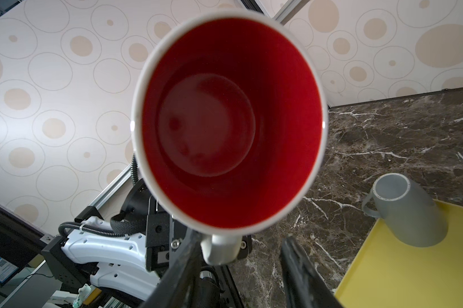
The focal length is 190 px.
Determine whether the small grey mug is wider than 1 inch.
Yep.

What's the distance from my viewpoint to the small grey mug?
11.4 inches.

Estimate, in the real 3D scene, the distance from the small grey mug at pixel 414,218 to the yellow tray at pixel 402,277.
3.7 inches.

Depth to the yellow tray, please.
11.9 inches.

